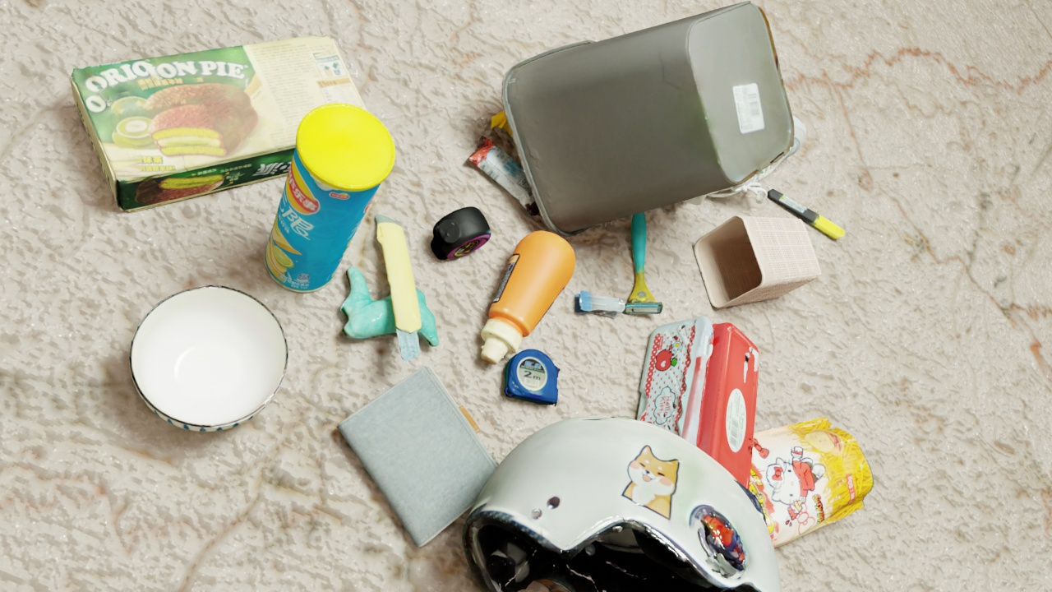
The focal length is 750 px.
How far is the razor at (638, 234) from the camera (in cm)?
86.8
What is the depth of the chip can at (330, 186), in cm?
62.9
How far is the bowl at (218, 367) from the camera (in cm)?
61.9
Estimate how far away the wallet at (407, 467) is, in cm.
68.1
